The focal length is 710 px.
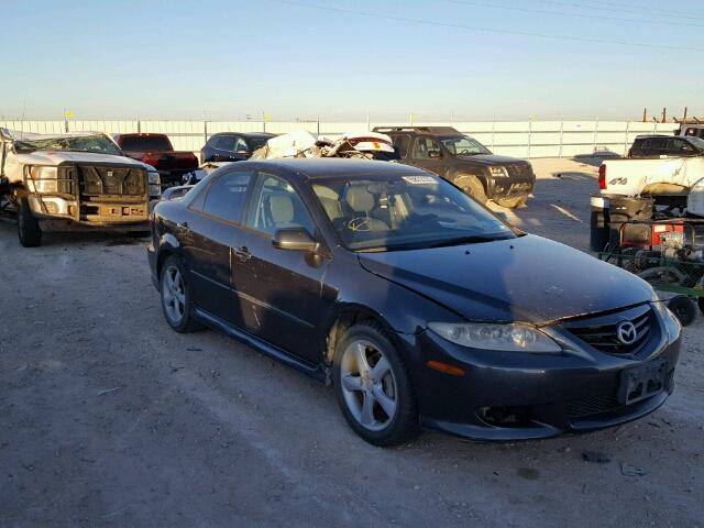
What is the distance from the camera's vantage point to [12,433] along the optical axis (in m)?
4.07

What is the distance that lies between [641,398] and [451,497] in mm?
1138

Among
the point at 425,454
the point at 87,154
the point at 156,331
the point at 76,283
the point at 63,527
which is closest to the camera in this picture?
the point at 63,527

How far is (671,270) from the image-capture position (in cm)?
670

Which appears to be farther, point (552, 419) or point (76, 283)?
point (76, 283)

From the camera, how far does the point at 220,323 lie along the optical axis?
529 centimetres

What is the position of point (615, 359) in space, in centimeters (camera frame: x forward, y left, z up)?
(349, -130, -47)

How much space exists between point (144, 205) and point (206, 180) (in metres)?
5.55

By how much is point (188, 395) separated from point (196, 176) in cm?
1044

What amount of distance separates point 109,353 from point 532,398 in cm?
348

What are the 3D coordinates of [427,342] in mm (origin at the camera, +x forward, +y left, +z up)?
(3504, -374, -391)

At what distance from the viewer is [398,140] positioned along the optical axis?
51.5 ft

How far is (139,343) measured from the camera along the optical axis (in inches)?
226

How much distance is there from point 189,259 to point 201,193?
0.57 meters

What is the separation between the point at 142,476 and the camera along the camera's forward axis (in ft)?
11.7

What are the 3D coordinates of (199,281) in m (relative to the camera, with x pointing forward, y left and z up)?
(5.53, 1.19, -0.13)

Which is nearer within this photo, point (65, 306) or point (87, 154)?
point (65, 306)

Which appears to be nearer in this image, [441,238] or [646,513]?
[646,513]

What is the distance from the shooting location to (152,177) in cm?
1188

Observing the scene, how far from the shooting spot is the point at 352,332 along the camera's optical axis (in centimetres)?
394

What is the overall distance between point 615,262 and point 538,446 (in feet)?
14.5

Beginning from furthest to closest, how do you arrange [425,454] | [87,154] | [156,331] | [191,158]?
[191,158] → [87,154] → [156,331] → [425,454]

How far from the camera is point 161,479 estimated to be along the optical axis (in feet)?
11.6
